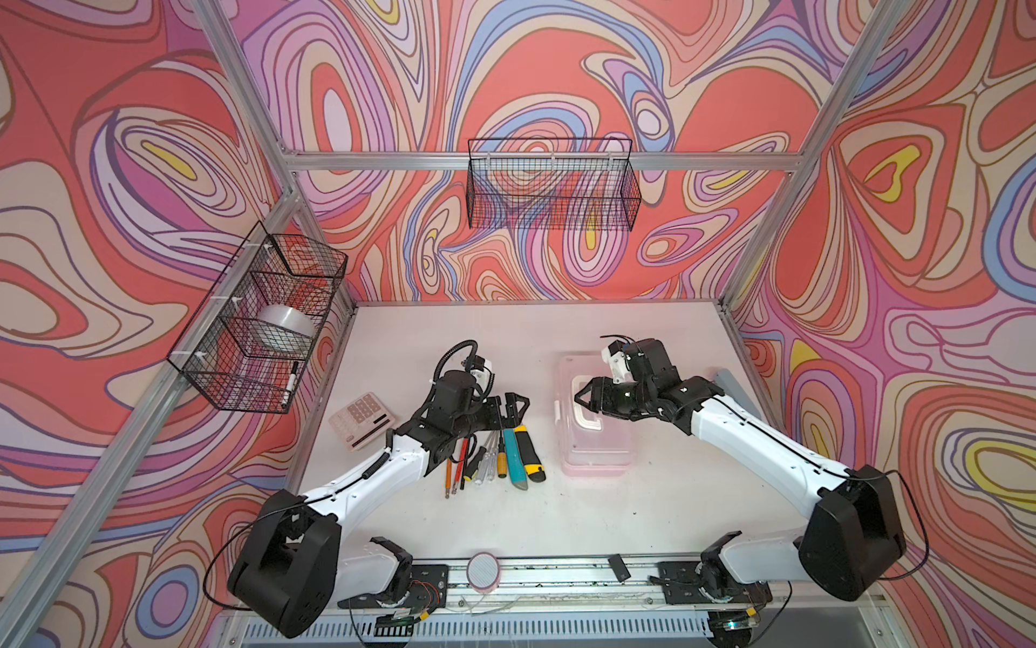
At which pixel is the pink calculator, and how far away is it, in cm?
(362, 419), 95.1 cm
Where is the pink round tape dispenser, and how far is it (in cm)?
(484, 573), 71.5 cm
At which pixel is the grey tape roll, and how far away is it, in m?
(283, 317), 0.755 m
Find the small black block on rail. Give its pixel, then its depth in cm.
(621, 573), 76.4 cm
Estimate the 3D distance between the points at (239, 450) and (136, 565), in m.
0.246
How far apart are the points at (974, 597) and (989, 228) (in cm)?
54.4
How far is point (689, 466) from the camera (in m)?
0.905
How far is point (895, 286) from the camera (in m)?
0.705
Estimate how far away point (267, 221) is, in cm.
87.3
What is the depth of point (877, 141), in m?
0.755
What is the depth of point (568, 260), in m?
1.169
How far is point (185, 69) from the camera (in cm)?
67.9
